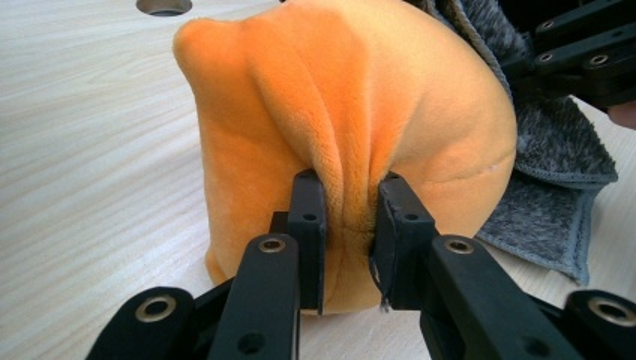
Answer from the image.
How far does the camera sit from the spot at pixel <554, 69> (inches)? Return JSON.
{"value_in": 5.5}

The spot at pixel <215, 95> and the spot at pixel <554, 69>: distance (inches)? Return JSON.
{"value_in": 5.5}

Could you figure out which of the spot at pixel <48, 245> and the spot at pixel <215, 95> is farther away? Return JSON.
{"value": "spot at pixel <48, 245>"}

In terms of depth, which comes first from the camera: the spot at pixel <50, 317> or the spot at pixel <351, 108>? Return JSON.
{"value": "spot at pixel <351, 108>"}

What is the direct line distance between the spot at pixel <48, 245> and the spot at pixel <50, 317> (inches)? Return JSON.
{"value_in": 1.4}

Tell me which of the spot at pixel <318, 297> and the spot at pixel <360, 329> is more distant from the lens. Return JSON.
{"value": "spot at pixel <360, 329>"}

